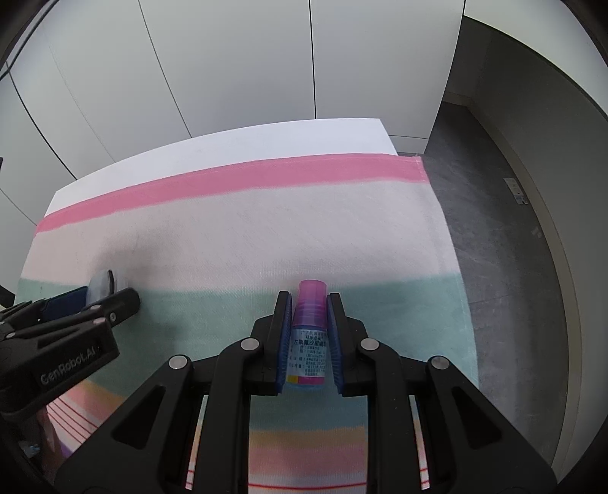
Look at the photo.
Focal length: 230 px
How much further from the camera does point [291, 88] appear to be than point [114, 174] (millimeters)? ~392 millimeters
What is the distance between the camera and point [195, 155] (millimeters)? ~223 millimeters
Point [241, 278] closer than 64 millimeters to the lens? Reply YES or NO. NO
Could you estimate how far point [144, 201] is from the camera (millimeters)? ~198 millimeters
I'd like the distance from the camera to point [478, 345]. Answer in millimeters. ~489 millimeters
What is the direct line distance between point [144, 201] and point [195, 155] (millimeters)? ~74 millimeters
